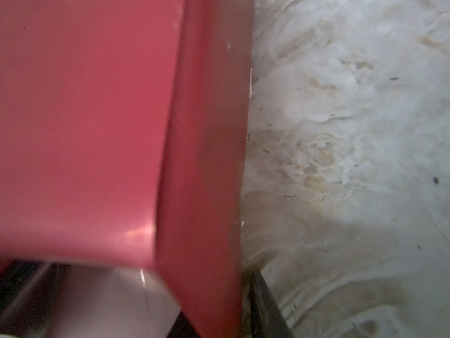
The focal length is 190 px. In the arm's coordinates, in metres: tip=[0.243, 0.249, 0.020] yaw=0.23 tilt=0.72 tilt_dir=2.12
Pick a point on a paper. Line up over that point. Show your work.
Paper: pixel (63, 118)
Where the gripper would land: (231, 276)
Error right in the image ≈ -0.017 m
Error up in the image ≈ 0.049 m
Image right, in the arm's axes = (cos(yaw), sin(yaw)) = (cos(0.23), sin(0.23)) = (0.974, 0.228)
Image up, in the arm's axes = (-sin(yaw), cos(yaw)) = (-0.228, 0.974)
Move = error right · image right + error up · image up = -0.017 · (0.974, 0.228) + 0.049 · (-0.228, 0.974) = (-0.028, 0.044) m
New position = tip + move = (0.243, 0.249) + (-0.028, 0.044) = (0.215, 0.293) m
Length of the move = √((-0.028)² + 0.044²) = 0.052 m
Already lined up (within 0.02 m)? 0.052 ≥ 0.02, so no
